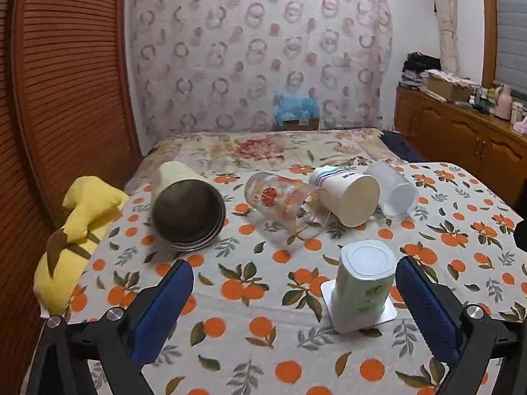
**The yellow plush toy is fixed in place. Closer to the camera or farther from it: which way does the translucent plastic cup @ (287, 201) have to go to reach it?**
farther

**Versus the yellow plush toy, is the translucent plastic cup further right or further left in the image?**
right

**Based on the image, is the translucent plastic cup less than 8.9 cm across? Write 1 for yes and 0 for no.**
1

